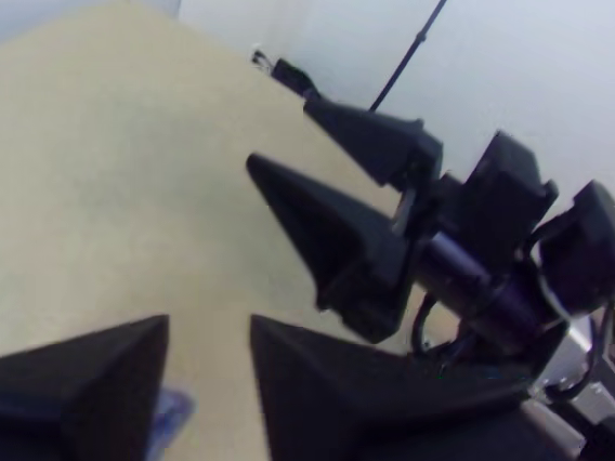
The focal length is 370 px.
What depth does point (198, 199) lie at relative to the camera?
0.351 meters

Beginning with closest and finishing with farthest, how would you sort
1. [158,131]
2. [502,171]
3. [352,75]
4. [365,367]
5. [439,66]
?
[365,367] < [502,171] < [158,131] < [439,66] < [352,75]

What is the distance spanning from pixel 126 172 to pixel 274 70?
60.10 inches

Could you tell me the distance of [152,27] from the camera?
480mm

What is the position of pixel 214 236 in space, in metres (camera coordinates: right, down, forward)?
(-0.085, 0.006, 0.338)

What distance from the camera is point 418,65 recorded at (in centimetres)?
149.4

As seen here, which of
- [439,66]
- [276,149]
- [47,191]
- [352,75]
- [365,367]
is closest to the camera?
[365,367]

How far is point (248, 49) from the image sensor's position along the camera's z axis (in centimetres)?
132.8

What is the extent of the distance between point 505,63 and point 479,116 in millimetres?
280

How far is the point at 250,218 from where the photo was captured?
0.367 metres

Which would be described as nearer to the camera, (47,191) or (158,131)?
(47,191)

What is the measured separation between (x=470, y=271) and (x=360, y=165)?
102 millimetres

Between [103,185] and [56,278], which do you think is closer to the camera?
[56,278]

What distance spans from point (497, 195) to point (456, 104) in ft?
5.101

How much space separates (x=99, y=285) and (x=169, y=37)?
40.3 centimetres

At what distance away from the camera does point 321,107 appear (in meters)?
0.242

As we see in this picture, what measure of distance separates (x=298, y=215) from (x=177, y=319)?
15.8 centimetres

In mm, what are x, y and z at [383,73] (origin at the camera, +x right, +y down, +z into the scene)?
(397, -732, 1653)

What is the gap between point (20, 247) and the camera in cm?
24.5

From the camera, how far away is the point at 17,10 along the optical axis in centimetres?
40.7

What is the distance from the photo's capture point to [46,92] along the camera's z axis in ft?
1.104

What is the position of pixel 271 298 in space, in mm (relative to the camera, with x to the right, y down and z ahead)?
(-31, 60, 331)

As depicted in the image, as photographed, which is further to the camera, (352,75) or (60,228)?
(352,75)
